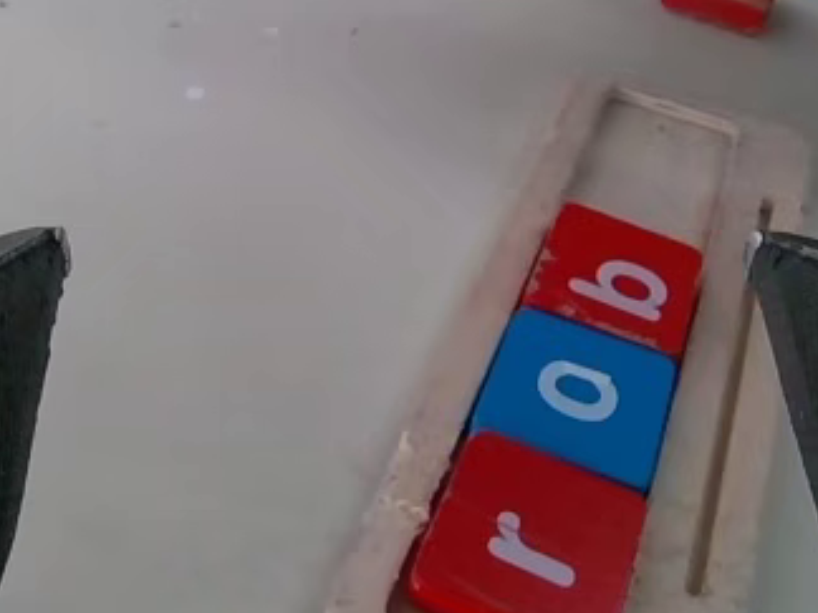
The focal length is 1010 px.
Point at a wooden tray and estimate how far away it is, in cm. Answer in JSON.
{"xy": [690, 175], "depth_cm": 22.9}
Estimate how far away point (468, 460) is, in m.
0.16
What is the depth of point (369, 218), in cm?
21.0
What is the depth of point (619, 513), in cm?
15.5
